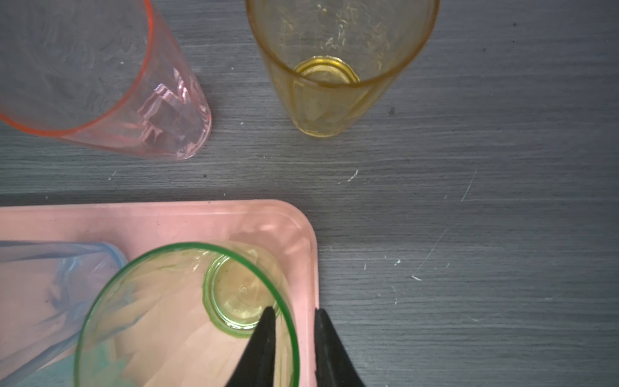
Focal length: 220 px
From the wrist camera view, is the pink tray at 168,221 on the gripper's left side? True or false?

True

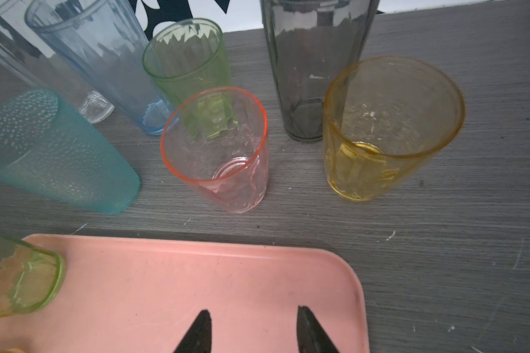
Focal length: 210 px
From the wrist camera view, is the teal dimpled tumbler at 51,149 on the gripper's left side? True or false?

True

